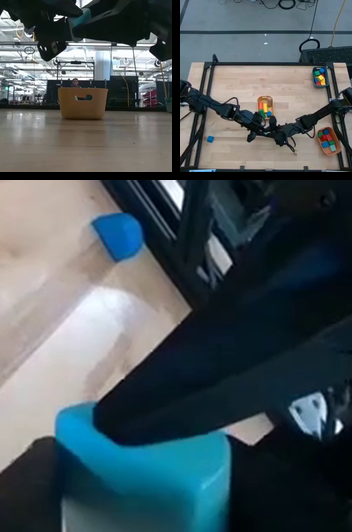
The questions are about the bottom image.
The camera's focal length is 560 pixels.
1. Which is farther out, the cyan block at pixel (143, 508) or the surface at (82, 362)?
surface at (82, 362)
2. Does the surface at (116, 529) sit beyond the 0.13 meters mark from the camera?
No
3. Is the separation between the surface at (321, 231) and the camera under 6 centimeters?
No
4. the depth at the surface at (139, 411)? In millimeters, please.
90
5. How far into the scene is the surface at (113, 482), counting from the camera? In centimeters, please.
8.9
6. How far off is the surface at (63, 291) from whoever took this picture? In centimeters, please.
35.3
